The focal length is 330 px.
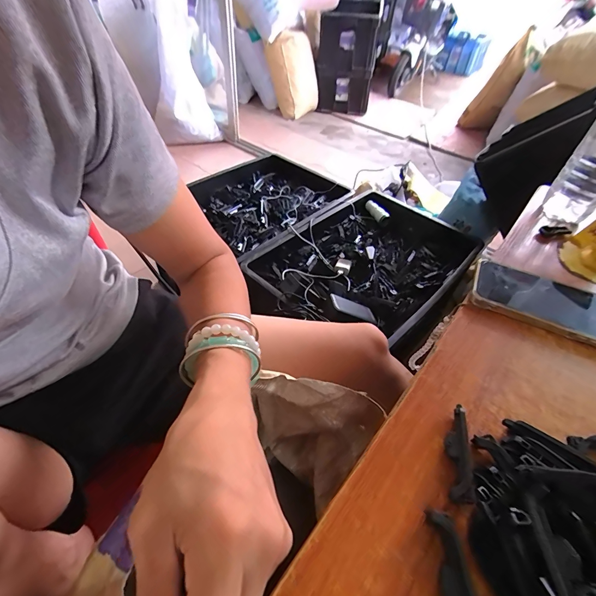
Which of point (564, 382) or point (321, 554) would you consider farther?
point (564, 382)

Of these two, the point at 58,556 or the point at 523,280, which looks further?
the point at 523,280

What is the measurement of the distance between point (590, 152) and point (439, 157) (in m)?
1.96

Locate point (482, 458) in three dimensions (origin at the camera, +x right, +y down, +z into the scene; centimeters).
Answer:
(14.6, 12.7, 25.9)

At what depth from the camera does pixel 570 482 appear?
21.6 centimetres

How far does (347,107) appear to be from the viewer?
2465 mm

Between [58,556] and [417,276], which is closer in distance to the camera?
[58,556]

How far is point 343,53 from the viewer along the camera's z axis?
2249mm

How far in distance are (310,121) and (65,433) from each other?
2.67 meters

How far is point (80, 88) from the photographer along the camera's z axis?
168mm

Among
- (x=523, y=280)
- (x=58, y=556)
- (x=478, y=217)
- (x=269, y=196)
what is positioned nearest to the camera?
(x=58, y=556)

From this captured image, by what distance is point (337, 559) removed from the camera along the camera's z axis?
0.21 metres

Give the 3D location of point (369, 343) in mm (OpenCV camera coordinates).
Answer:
(99, 63, 454)

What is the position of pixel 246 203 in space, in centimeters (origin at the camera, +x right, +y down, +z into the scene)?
(-17.5, -32.1, 110.5)

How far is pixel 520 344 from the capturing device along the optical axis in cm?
34.0

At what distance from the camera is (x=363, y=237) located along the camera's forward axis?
101.4 cm

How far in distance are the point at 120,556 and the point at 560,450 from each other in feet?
1.10

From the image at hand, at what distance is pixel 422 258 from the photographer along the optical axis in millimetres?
958

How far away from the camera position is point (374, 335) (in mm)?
460

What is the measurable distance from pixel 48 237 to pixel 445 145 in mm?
2503

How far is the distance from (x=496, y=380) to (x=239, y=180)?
42.88 inches

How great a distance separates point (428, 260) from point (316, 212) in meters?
0.38

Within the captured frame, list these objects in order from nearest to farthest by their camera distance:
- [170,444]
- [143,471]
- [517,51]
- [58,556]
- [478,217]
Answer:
[170,444] < [58,556] < [143,471] < [478,217] < [517,51]
